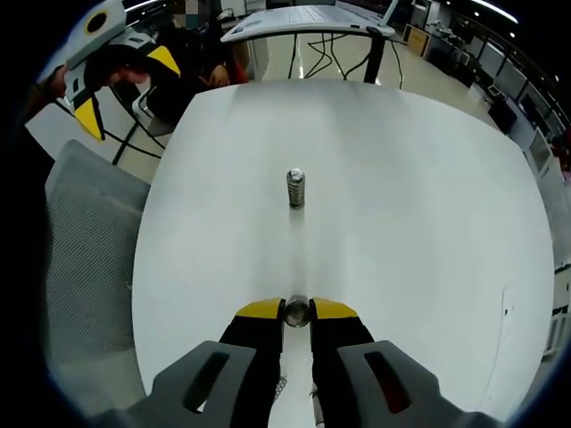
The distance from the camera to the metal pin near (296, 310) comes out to 4.3 inches.
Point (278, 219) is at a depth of 7.9 inches.
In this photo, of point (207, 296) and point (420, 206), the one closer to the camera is point (207, 296).
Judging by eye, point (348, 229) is 7.6 inches from the camera.
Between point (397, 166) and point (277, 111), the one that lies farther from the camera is point (277, 111).
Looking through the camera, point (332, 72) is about 64.5 inches away.
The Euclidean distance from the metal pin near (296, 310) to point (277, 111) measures 11.2 inches.
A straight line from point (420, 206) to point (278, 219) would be 7.0 inches long.
